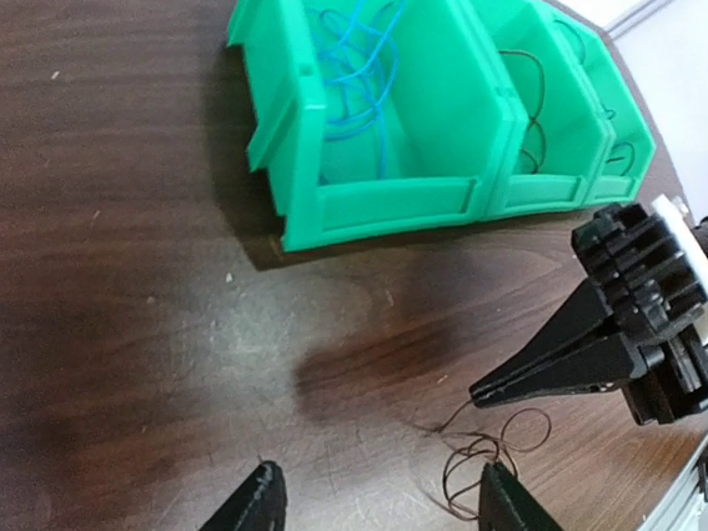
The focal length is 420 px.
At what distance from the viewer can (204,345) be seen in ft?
0.587

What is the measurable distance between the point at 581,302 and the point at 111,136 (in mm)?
234

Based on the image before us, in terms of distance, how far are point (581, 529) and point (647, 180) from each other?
1.504 feet

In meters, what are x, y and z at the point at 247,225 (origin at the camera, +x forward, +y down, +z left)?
(0.205, -0.020, 0.053)

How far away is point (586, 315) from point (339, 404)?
4.82 inches

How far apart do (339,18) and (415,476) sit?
0.971 feet

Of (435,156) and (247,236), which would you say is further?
(435,156)

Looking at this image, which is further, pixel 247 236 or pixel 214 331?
pixel 247 236

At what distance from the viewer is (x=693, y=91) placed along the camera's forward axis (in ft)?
1.800

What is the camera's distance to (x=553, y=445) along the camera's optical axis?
0.256 metres

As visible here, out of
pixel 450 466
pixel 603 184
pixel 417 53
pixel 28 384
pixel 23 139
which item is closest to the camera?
pixel 28 384

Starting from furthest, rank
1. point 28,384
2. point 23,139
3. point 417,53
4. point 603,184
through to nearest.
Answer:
point 603,184
point 417,53
point 23,139
point 28,384

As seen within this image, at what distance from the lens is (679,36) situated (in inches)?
21.45

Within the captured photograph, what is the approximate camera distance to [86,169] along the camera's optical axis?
0.173 m

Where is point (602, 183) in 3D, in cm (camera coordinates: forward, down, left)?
(30.4, -6.9, -20.7)

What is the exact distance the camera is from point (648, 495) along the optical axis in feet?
0.980

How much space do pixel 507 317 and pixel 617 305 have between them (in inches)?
7.26

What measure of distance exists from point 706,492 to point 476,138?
0.540m

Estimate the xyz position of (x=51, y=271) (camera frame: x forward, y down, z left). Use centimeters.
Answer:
(15.5, 0.3, 13.5)

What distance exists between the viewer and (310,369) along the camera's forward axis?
0.198 meters

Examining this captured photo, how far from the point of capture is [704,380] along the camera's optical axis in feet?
0.402

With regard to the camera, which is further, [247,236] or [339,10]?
[339,10]

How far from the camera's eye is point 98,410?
14.9 centimetres
